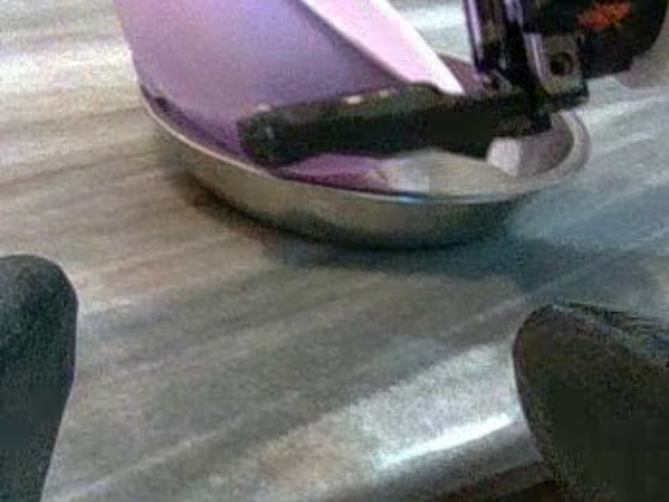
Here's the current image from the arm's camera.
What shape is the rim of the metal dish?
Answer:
The rim is round, and it looks like an oval from this angle.
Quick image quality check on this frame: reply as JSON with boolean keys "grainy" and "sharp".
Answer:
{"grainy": true, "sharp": false}
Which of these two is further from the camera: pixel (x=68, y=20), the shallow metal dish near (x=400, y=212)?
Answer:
pixel (x=68, y=20)
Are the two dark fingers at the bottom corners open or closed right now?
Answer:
They're open, with a wide gap between them.
